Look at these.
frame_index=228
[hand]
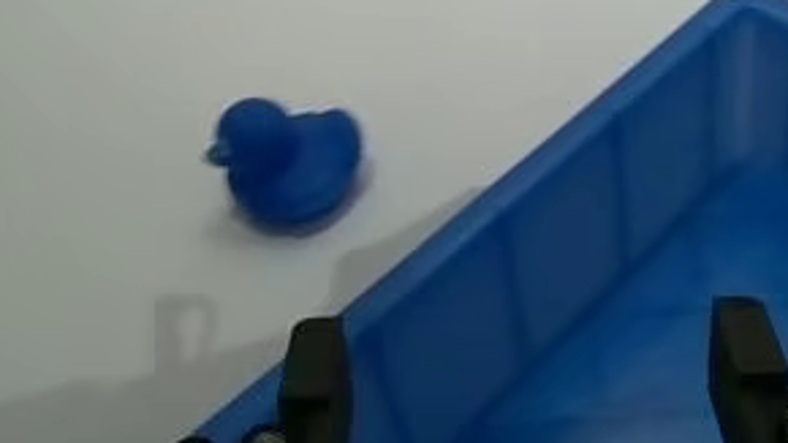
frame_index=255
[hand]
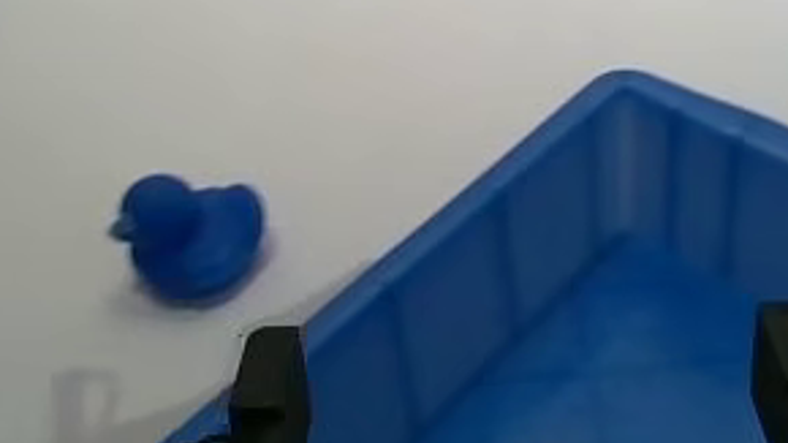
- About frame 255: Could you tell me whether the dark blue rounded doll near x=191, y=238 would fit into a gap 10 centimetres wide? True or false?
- True
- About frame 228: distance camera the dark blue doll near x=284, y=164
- ~37.0 centimetres
